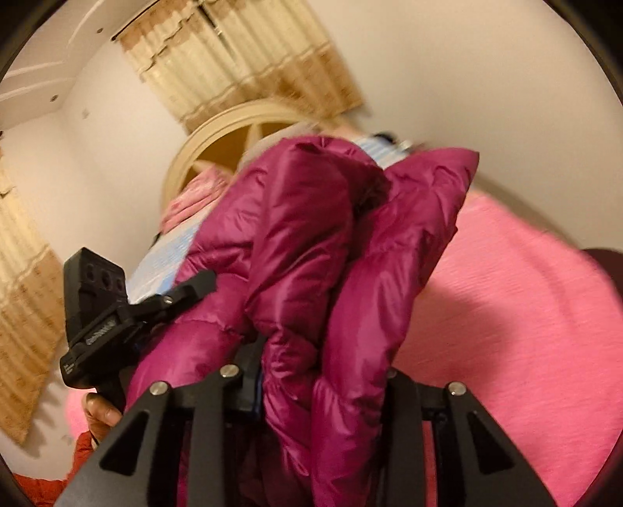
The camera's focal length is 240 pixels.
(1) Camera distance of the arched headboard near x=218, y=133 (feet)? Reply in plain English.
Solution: The camera sees the arched headboard near x=218, y=133 at a depth of 5.4 feet.
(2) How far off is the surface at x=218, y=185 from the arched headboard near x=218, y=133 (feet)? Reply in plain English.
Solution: The actual distance between the arched headboard near x=218, y=133 and the surface at x=218, y=185 is close to 1.6 feet.
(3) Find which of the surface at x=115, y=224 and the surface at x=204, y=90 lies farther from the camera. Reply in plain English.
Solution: In terms of distance to the camera, between the surface at x=115, y=224 and the surface at x=204, y=90 the larger belongs to the surface at x=115, y=224.
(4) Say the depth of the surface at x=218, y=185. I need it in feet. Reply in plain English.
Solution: From the viewpoint of this photo, the surface at x=218, y=185 is 5.4 feet away.
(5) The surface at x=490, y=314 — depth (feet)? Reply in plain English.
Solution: The surface at x=490, y=314 sits 0.7 feet from the camera.
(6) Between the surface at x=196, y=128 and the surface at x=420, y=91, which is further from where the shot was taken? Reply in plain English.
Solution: Out of the surface at x=420, y=91 and the surface at x=196, y=128, the one further from the camera is the surface at x=196, y=128.
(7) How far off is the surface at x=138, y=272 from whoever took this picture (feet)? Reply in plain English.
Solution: The estimated depth of the surface at x=138, y=272 from the camera is 3.9 feet.
